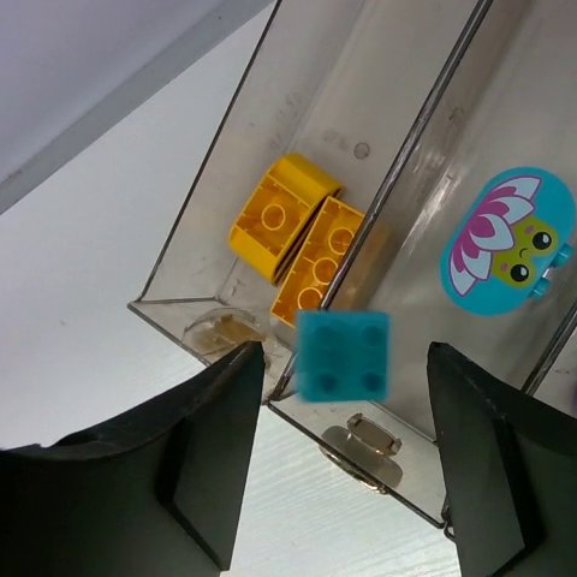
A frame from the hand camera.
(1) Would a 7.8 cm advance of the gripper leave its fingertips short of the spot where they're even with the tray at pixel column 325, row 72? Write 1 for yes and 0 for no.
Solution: 1
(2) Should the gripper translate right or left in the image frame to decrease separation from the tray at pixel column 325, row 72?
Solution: Left
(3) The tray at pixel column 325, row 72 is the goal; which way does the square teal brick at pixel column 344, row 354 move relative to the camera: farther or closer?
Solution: Farther
